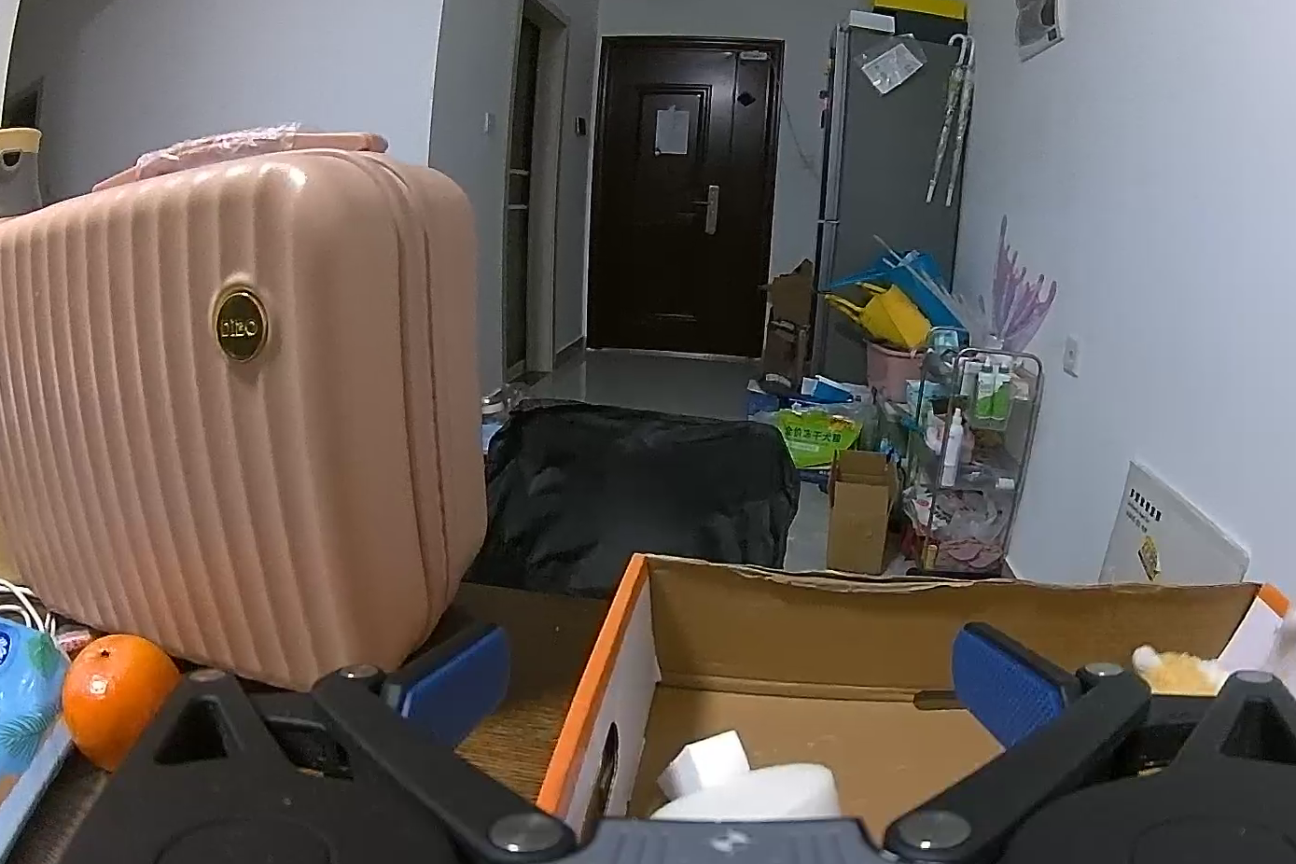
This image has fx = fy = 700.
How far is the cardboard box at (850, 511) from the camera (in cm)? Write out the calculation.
Real size ≈ 16.8 cm
Endpoints: (829, 509), (889, 515)
Apparent size = √((889 - 829)² + (515 - 509)²) = 60 px
Depth = focal length × real size / apparent size = 700 × 16.8 / 60 = 196.0 cm
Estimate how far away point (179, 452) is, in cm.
21.3
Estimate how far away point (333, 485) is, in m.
0.221
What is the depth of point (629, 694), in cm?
25.2
